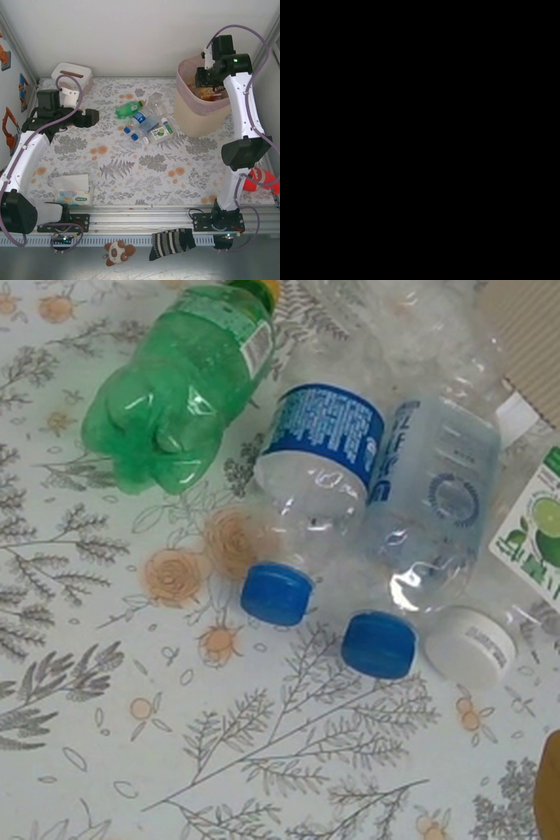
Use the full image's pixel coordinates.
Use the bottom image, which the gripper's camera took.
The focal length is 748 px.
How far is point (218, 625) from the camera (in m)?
0.356
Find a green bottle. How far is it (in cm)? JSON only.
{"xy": [182, 388], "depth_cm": 32.6}
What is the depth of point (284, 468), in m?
0.353
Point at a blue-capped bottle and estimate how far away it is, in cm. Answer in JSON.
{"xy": [314, 466], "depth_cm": 34.9}
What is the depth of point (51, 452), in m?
0.369
